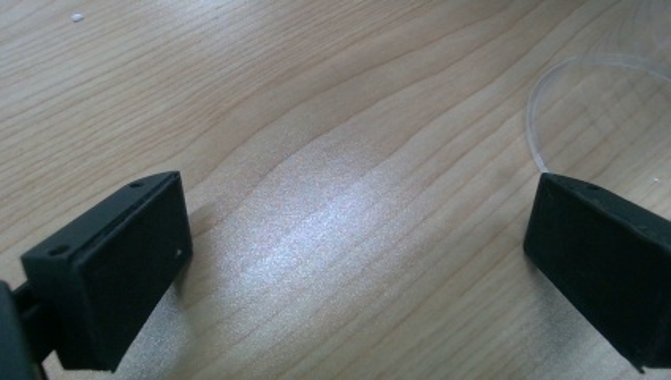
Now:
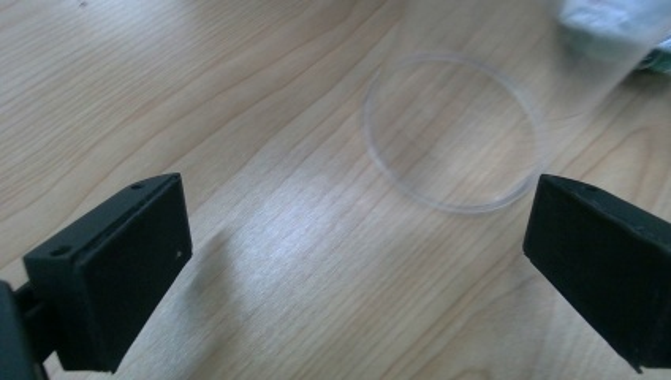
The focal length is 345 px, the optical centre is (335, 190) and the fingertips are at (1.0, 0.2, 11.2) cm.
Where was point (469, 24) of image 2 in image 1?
[657, 28]
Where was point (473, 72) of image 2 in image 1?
[661, 84]
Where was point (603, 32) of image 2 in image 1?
out of view
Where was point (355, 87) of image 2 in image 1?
[518, 85]
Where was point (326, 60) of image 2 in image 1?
[486, 50]
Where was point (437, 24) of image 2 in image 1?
[616, 24]
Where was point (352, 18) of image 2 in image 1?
[515, 6]
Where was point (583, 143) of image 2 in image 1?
out of view
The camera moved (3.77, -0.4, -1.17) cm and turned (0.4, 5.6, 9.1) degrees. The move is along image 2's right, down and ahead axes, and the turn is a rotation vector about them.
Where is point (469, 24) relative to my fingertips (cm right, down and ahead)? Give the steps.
Same point in image 1: (657, 28)
Lens distortion: small
Without the rotation = (657, 28) rotated by (-0.4, -5.6, -9.1) degrees = (572, 1)
Shift in x = 572 - 469 = 103 px
Pixels from centre = 572 - 335 = 237 px
Depth = (focal length * move right - pixels from centre * move ahead) / shift = (345 * 3.77 - 237 * (-1.17)) / 103 = (1300.65 - (-277.29)) / 103 = 1577.94 / 103 = 15.3 cm
Right of the camera = (x - centre x) * depth / focal length = (469 - 335) * 15.3 / 345 = 5.9 cm
Down from the camera = (y - centre y) * depth / focal length = (24 - 190) * 15.3 / 345 = -7.4 cm
From the fingertips = (right, down, depth) - fingertips = (5.9, -7.4, 15.3) - (1.0, 0.2, 11.2) = (4.9, -7.6, 4.1) cm
Between the fingers? no
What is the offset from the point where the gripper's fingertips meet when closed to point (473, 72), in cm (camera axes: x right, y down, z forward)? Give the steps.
Same point in image 1: (661, 84)
Lens distortion: small
Without the rotation = (661, 84) rotated by (-0.4, -5.6, -9.1) degrees = (584, 51)
Shift in x = 584 - 473 = 111 px
Pixels from centre = 584 - 335 = 249 px
Depth = (focal length * move right - pixels from centre * move ahead) / shift = (345 * 3.77 - 249 * (-1.17)) / 111 = (1300.65 - (-291.33)) / 111 = 1591.98 / 111 = 14.3 cm
Right of the camera = (x - centre x) * depth / focal length = (473 - 335) * 14.3 / 345 = 5.7 cm
Down from the camera = (y - centre y) * depth / focal length = (72 - 190) * 14.3 / 345 = -4.9 cm
From the fingertips = (right, down, depth) - fingertips = (5.7, -4.9, 14.3) - (1.0, 0.2, 11.2) = (4.7, -5.1, 3.1) cm
Between the fingers? no
